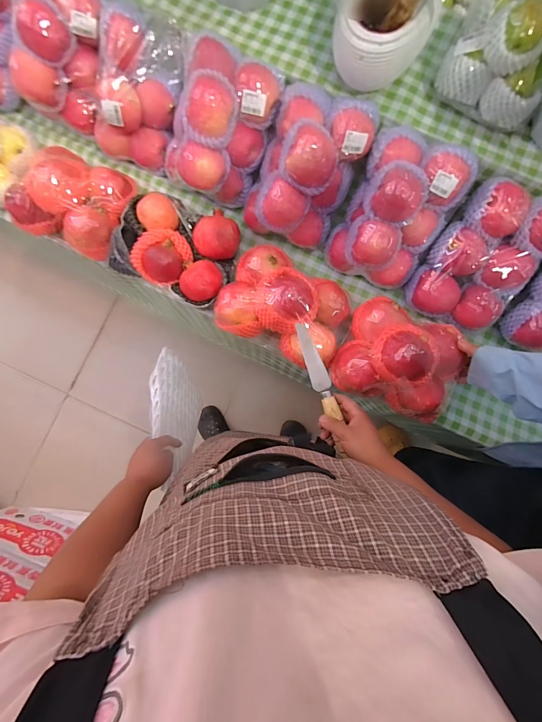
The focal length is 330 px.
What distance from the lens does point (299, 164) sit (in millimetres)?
533

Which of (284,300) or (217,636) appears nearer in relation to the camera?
(217,636)

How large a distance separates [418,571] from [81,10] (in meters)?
0.908

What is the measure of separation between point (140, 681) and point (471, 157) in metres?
0.720

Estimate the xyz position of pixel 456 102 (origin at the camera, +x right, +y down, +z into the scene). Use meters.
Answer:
(0.305, -0.426, 0.544)

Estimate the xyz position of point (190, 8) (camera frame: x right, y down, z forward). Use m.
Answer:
(-0.138, -0.604, 0.564)

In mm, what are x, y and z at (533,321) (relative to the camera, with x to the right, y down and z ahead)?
(508, -76, 640)

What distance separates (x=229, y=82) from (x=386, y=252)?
0.377 meters

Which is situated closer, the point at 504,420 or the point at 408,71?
the point at 408,71

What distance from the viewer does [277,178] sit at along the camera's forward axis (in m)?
0.574

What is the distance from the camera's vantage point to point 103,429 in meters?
1.527

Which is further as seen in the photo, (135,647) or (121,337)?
(121,337)

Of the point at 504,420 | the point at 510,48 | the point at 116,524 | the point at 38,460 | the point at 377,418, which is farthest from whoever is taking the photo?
the point at 38,460

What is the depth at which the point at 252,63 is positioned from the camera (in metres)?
0.537

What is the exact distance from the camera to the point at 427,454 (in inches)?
46.08

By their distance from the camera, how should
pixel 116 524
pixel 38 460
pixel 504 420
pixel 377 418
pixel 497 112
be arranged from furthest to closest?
1. pixel 38 460
2. pixel 377 418
3. pixel 504 420
4. pixel 497 112
5. pixel 116 524

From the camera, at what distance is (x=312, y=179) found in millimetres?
552

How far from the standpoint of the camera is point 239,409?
1431mm

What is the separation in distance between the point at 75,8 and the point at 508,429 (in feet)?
3.674

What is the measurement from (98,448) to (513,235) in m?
1.669

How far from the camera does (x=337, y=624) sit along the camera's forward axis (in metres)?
0.182

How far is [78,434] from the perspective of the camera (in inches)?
57.70

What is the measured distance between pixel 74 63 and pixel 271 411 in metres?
1.199
